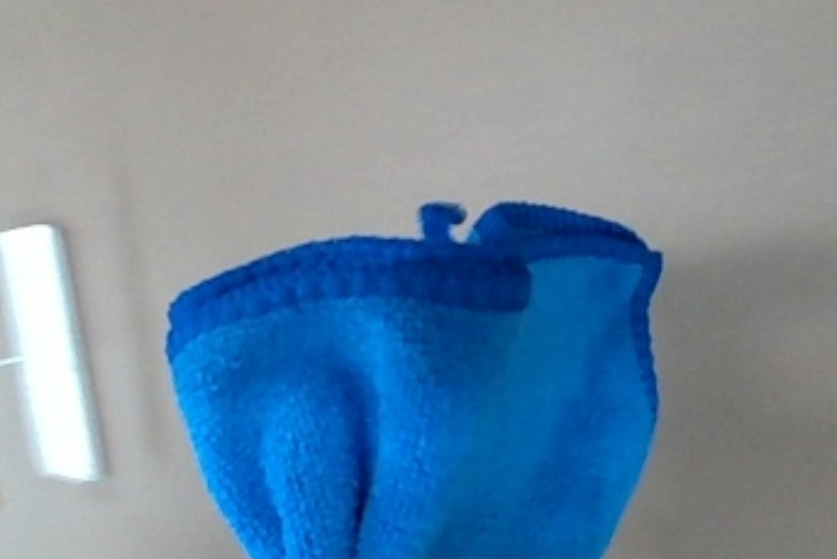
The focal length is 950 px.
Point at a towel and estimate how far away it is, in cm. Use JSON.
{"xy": [423, 416], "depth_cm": 14.0}
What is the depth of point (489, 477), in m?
0.150
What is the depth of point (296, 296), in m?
0.144
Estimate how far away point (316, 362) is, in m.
0.142
